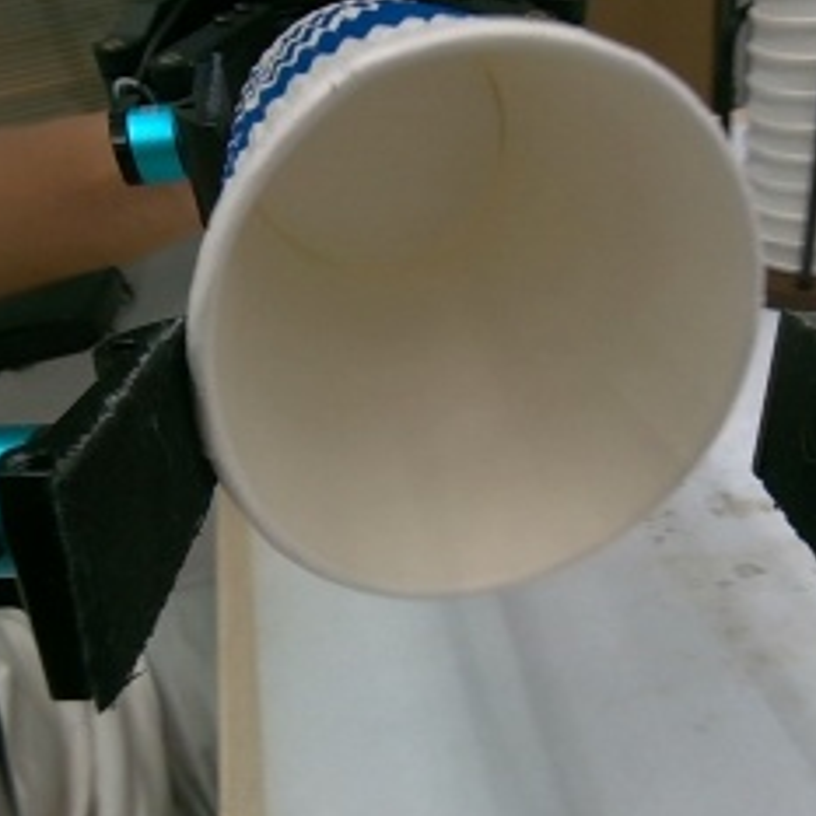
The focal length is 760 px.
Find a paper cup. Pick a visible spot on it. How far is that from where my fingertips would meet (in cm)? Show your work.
Where the fingertips would meet: at (487, 446), depth: about 11.2 cm
Paper cup: at (474, 292), depth: about 16.2 cm
Ahead = object depth - fingertip depth = 16.2 - 11.2 = 5.0 cm
Right of the fingertips: about 0.1 cm
Down from the fingertips: about -3.0 cm
Distance = sqrt(ahead^2 + right^2 + down^2) = sqrt(5.0^2 + 0.1^2 + (-3.0)^2) = 5.8 cm
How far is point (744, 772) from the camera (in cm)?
19.5
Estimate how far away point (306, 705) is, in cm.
23.4
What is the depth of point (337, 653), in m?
0.25
